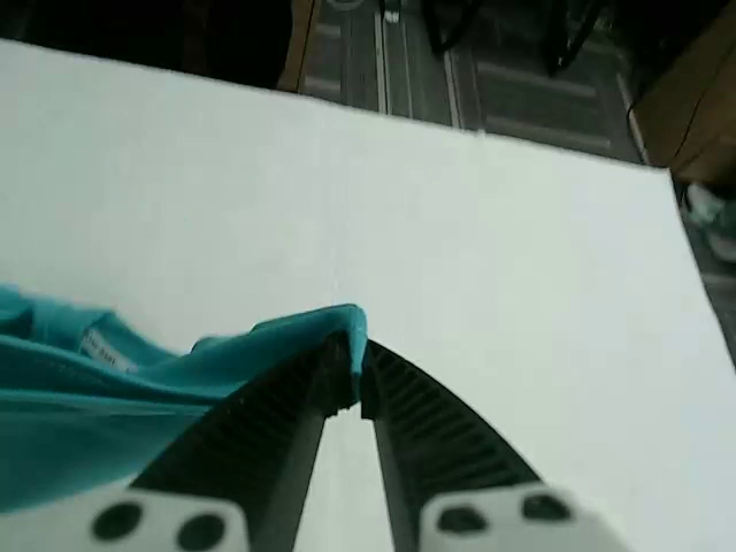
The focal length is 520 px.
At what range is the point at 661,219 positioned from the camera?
0.561 meters

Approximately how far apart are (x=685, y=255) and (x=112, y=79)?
1.888 ft

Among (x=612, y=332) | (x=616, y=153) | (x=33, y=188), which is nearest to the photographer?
(x=33, y=188)

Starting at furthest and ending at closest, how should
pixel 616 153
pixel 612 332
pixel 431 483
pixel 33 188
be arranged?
1. pixel 616 153
2. pixel 612 332
3. pixel 33 188
4. pixel 431 483

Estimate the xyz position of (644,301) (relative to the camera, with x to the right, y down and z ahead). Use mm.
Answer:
(253, 24, 497)

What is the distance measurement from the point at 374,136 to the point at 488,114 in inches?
46.39

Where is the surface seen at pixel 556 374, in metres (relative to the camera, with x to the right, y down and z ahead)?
(0.147, 0.081, 0.432)

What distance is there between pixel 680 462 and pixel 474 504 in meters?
0.435

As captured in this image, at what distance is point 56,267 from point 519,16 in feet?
6.164

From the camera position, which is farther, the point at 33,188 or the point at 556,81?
the point at 556,81

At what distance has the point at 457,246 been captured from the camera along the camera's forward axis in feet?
1.526

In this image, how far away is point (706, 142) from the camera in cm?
152.2

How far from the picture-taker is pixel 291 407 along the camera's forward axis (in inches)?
4.18

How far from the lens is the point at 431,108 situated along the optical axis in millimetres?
1513

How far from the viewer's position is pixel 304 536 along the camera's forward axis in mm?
325

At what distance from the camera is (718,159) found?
157.2 cm

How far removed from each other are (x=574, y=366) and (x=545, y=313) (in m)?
0.050

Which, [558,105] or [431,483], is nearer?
[431,483]

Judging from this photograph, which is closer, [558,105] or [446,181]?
[446,181]

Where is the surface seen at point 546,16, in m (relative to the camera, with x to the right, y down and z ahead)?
(0.605, -0.938, 1.879)

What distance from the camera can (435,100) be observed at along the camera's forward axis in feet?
5.034

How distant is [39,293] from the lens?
1.136ft

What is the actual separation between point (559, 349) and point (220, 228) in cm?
29.8
